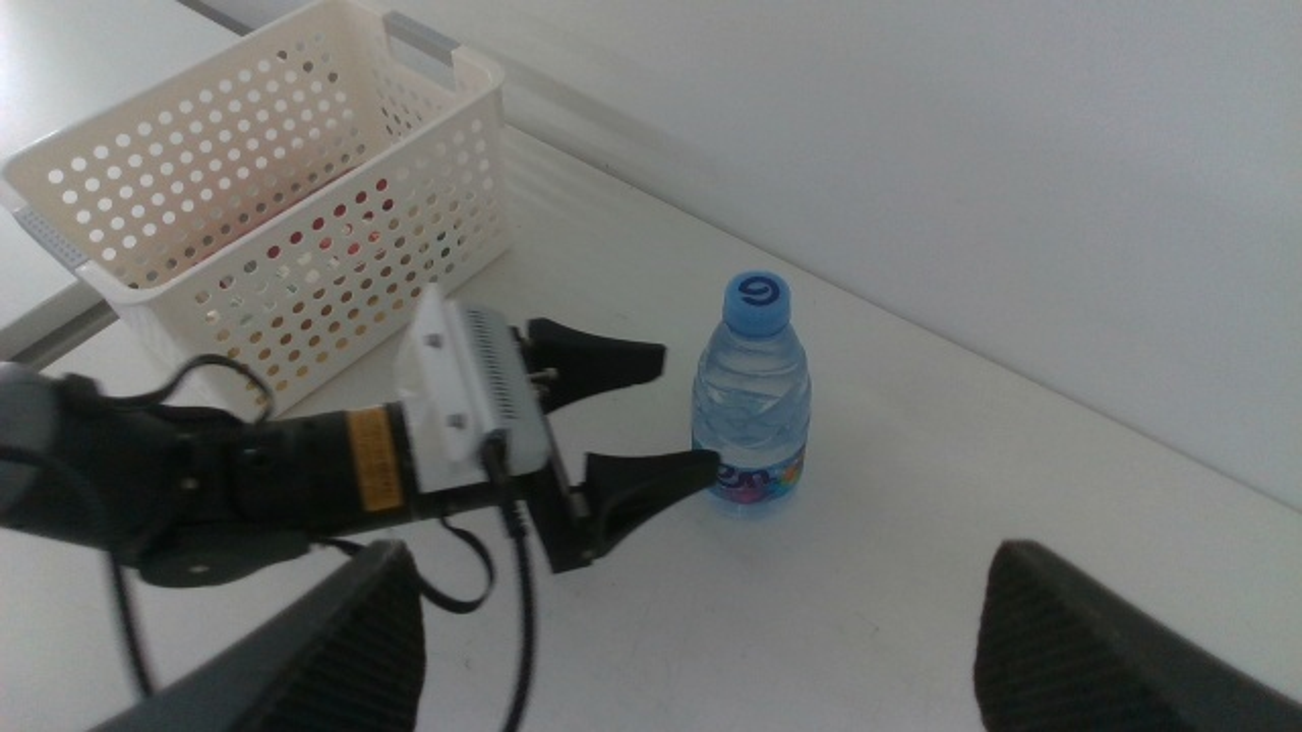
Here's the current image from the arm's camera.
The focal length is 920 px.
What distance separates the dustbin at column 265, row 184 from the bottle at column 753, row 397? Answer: 43.0 cm
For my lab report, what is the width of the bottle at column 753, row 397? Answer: 6.0 cm
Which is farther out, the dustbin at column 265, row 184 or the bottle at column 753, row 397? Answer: the dustbin
